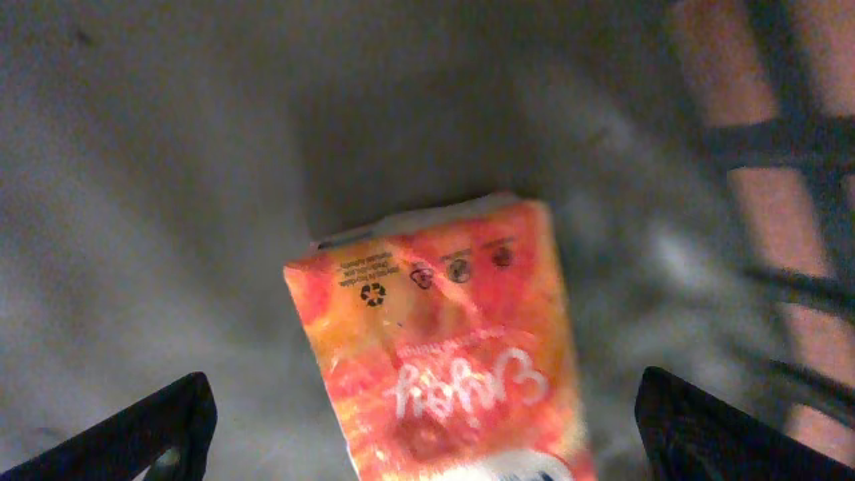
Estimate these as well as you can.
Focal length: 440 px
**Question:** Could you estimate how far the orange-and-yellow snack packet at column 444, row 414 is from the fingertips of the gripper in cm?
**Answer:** 0.6cm

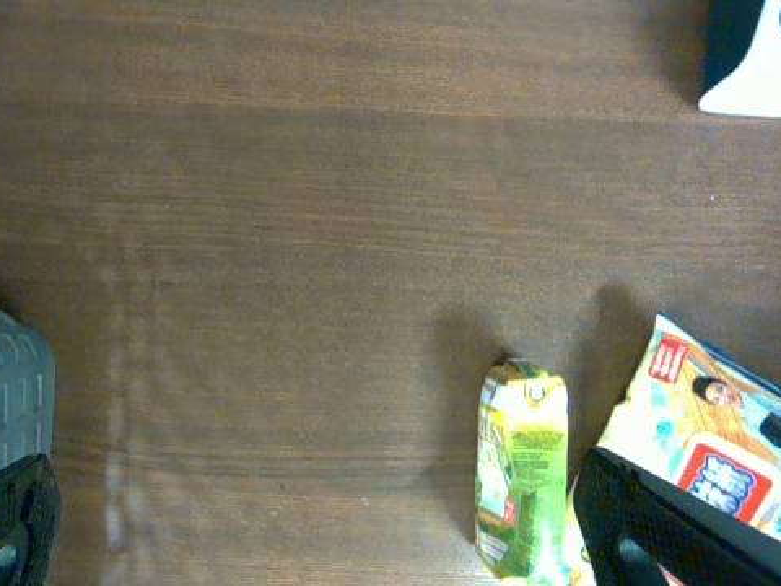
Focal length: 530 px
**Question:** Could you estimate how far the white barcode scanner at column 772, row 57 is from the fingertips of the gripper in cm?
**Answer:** 41.9cm

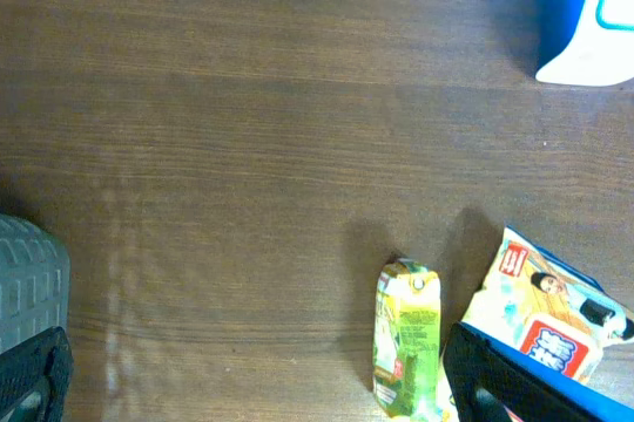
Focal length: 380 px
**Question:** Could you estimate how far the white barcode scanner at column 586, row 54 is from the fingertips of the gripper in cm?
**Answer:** 42.5cm

